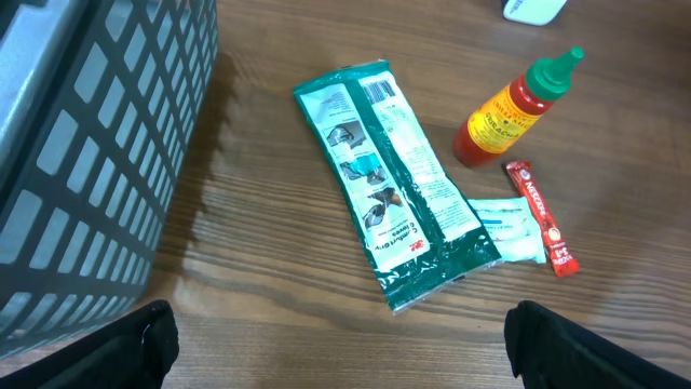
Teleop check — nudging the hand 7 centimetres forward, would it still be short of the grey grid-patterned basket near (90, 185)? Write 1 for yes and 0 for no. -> 1
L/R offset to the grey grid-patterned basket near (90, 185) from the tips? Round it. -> 14 centimetres to the left.
